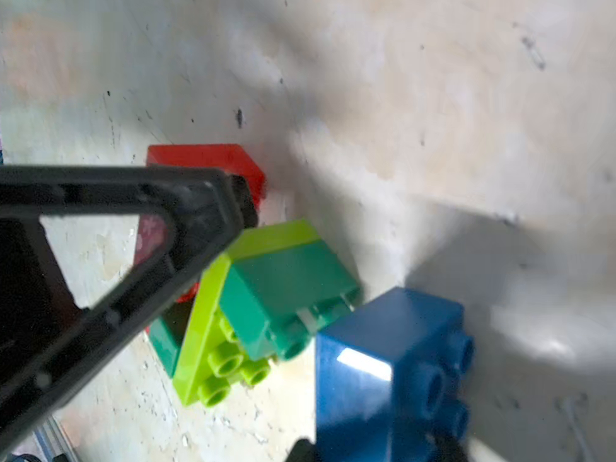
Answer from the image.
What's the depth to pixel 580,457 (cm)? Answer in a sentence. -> Seen from the camera, pixel 580,457 lies at a depth of 8.0 centimetres.
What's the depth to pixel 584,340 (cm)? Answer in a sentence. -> Seen from the camera, pixel 584,340 lies at a depth of 7.6 centimetres.
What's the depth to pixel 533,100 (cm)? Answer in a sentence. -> Seen from the camera, pixel 533,100 lies at a depth of 7.5 centimetres.
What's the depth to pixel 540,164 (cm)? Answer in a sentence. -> Seen from the camera, pixel 540,164 lies at a depth of 7.6 centimetres.
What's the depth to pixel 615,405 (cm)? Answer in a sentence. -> Seen from the camera, pixel 615,405 lies at a depth of 7.4 centimetres.
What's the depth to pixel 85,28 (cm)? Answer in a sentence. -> Seen from the camera, pixel 85,28 lies at a depth of 25.9 centimetres.
